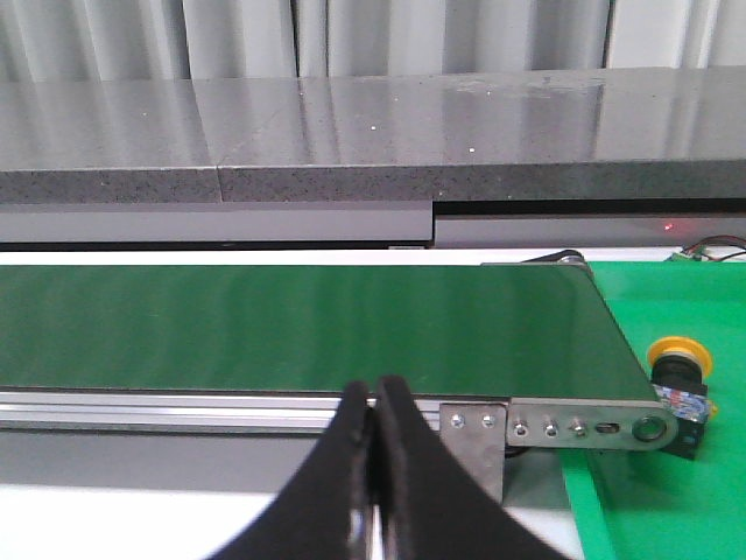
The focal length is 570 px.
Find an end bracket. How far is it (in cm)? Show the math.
Pixel: (560, 428)
Endpoints: (506, 422), (678, 426)
Apparent span = √((678 - 506)² + (426 - 422)²) = 172 px
Physical span ≈ 8.3 cm
Depth = focal length × physical span / apparent span = 570 × 8.3 / 172 = 27.5 cm
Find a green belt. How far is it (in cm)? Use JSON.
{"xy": [304, 328], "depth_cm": 35.8}
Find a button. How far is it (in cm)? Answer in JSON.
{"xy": [678, 386], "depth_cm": 35.2}
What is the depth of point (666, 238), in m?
0.60
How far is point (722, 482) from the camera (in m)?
0.32
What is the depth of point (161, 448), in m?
0.37
